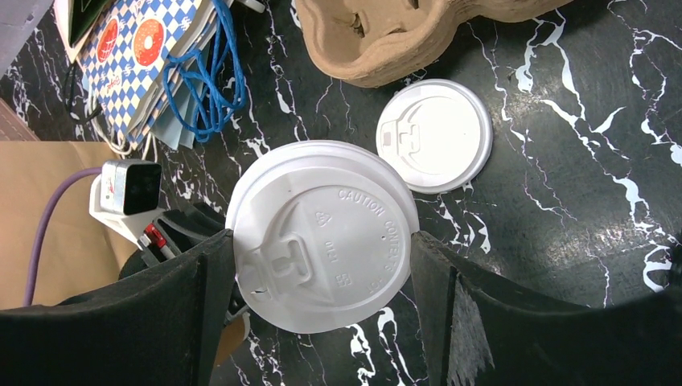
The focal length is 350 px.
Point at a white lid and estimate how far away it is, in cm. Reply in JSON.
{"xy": [434, 129], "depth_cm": 26.4}
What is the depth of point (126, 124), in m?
0.357
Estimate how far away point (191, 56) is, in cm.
30.9
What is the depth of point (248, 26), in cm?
37.8
